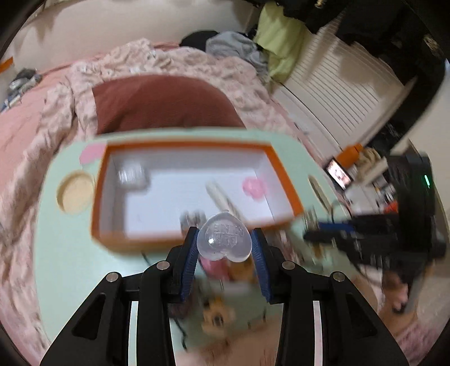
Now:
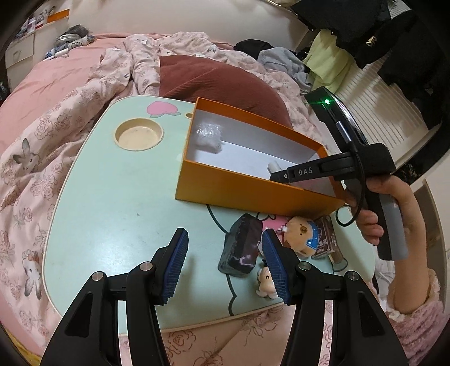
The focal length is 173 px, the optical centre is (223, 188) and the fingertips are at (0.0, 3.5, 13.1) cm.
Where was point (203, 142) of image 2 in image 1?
[128, 185]
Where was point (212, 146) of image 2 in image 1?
[140, 187]
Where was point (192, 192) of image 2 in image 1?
[118, 248]
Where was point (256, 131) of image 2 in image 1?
[184, 154]
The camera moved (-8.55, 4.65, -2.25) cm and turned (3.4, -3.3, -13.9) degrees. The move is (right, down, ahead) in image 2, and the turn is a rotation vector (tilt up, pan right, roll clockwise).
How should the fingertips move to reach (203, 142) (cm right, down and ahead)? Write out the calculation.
In image 1: (128, 185)
Lens distortion: too large to triangulate
Estimated depth ≈ 24.3 cm
Right of the camera ≈ -2.9 cm
Down from the camera ≈ -6.7 cm
Offset = (right, down, depth) − fingertips = (-2.9, -6.7, 24.3) − (0.0, 3.5, 13.1) = (-2.9, -10.2, 11.2) cm
Between the fingers? no
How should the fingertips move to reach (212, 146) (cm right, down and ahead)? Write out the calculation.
In image 1: (140, 187)
Lens distortion: too large to triangulate
Estimated depth ≈ 25.5 cm
Right of the camera = (x − centre x) × depth ÷ focal length = (212 − 223) × 25.5 ÷ 173 = -1.6 cm
Down from the camera = (y − centre y) × depth ÷ focal length = (146 − 188) × 25.5 ÷ 173 = -6.2 cm
Offset = (right, down, depth) − fingertips = (-1.6, -6.2, 25.5) − (0.0, 3.5, 13.1) = (-1.6, -9.7, 12.4) cm
Between the fingers? no
